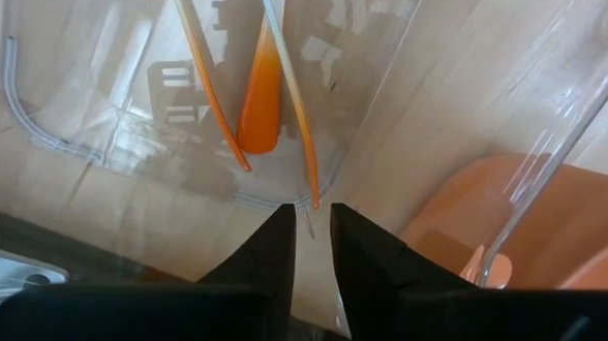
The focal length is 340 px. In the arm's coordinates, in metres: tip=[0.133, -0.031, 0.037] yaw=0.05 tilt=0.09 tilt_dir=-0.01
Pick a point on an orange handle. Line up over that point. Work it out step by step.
Orange handle: at (257, 134)
Going straight down, the gripper lands at: (292, 161)
Gap right in the picture ~ -0.016 m
Gap up in the picture ~ 0.017 m
Picture right, in the arm's axes = (cos(yaw), sin(yaw)) = (cos(0.05), sin(0.05)) = (0.999, 0.050)
Picture up, in the arm's axes = (-sin(yaw), cos(yaw)) = (-0.050, 0.999)
Move = gap right * picture right + gap up * picture up = -0.016 * (0.999, 0.050) + 0.017 * (-0.050, 0.999) = (-0.017, 0.016) m
Target = tip + move = (0.133, -0.031) + (-0.017, 0.016) = (0.116, -0.015) m
Length of the move = sqrt((-0.017)**2 + 0.016**2) = 0.023 m
Lined up already (within 0.02 m)? 0.023 >= 0.02, so no
